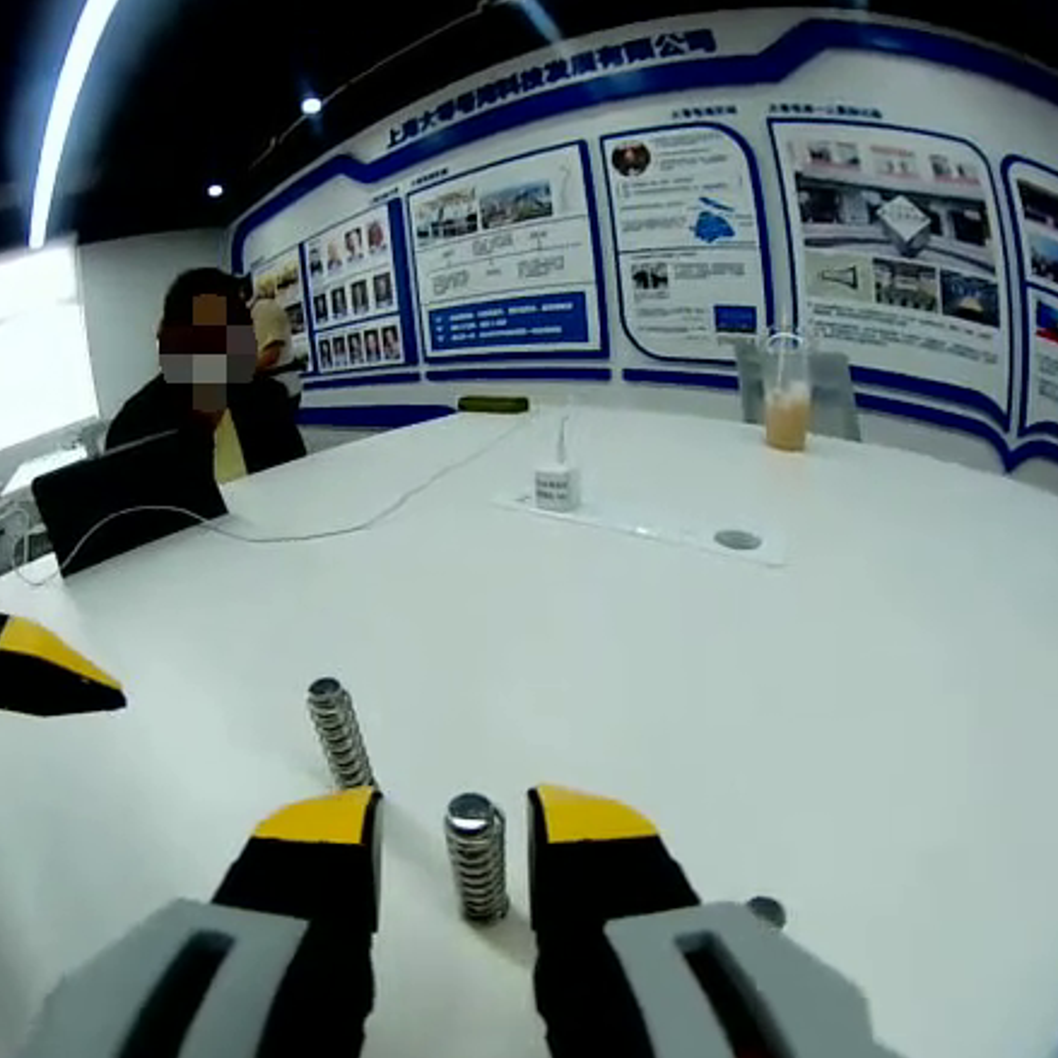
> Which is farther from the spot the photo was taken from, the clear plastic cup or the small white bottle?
clear plastic cup
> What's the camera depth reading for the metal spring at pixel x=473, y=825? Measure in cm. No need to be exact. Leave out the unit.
11
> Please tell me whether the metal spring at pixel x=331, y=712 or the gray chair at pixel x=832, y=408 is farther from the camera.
gray chair
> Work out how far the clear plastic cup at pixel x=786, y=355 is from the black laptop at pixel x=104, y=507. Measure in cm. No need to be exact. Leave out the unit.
91
